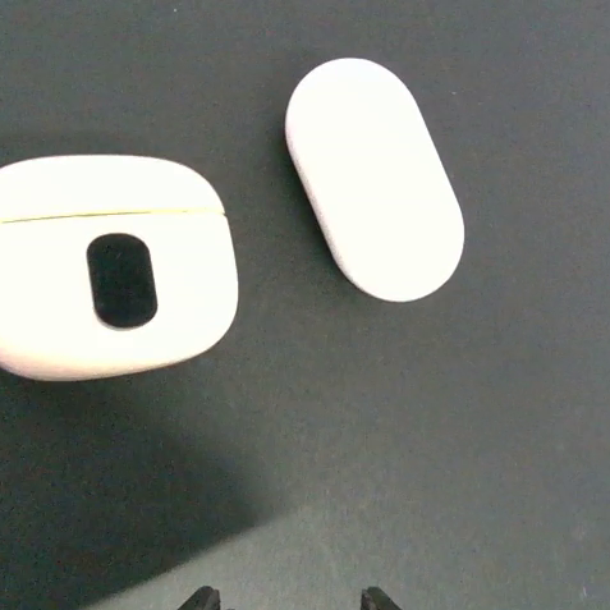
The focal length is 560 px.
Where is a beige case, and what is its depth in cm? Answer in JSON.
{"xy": [100, 267], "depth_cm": 10.3}
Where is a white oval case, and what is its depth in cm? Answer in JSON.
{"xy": [372, 179], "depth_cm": 14.1}
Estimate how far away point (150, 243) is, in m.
0.107
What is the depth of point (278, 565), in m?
0.132
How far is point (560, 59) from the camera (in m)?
0.219
